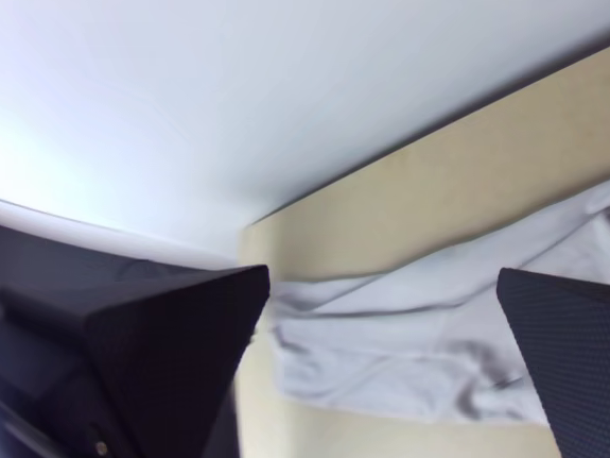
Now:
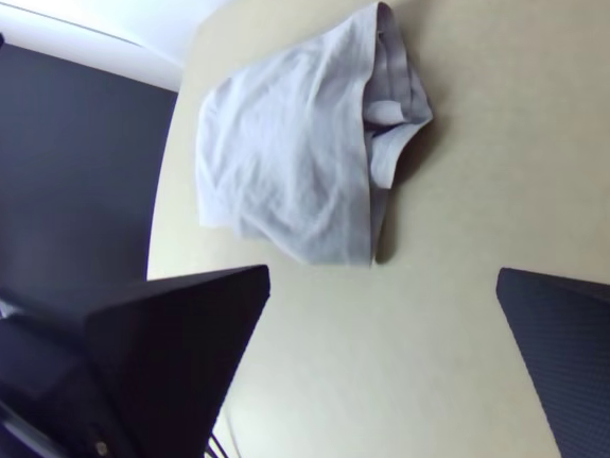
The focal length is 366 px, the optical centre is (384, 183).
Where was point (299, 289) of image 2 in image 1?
[386, 447]
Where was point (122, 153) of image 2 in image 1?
hidden
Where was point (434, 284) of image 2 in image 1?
[473, 433]
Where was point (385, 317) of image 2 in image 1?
[448, 457]
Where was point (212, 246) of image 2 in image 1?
[307, 422]
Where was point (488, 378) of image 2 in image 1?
out of view
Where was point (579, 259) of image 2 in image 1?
hidden
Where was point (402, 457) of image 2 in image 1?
out of view
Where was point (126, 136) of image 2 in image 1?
hidden
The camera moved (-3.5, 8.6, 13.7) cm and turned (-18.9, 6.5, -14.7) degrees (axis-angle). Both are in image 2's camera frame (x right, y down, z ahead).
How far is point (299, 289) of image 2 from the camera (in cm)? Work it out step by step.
Match in image 1: (386, 447)
Lens distortion: too large to triangulate
Depth ≈ 33.1 cm
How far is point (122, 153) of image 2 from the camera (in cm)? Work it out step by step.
Match in image 1: hidden, so can't triangulate
Depth ≈ 134.7 cm
